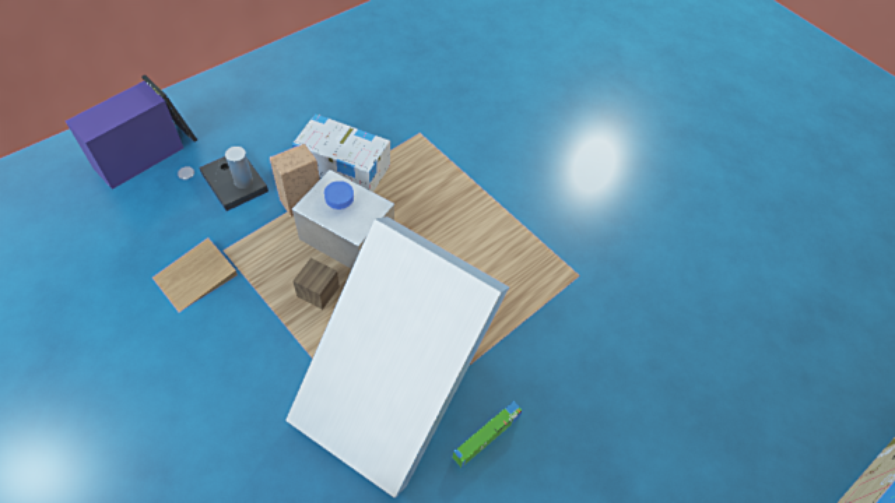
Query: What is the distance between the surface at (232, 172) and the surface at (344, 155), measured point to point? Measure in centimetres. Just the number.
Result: 13
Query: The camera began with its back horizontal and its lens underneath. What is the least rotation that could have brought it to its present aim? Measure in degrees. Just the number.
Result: 34
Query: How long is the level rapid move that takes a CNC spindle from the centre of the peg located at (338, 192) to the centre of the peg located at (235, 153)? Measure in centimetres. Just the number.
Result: 13
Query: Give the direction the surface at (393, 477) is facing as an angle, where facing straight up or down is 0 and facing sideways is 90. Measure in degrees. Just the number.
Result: 47
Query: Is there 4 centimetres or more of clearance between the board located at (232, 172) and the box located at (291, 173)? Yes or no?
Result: no
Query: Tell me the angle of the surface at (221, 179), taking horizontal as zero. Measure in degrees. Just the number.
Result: 0
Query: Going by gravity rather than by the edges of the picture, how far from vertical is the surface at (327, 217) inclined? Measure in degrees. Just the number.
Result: 89
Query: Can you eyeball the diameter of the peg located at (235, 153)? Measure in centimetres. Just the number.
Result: 2
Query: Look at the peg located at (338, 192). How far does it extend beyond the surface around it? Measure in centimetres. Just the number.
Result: 1
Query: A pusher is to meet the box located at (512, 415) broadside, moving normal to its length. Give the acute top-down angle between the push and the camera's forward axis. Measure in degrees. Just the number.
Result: 41
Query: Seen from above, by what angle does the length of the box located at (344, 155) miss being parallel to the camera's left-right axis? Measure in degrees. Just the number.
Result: 23
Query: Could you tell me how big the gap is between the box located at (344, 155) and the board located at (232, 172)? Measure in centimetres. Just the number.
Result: 4
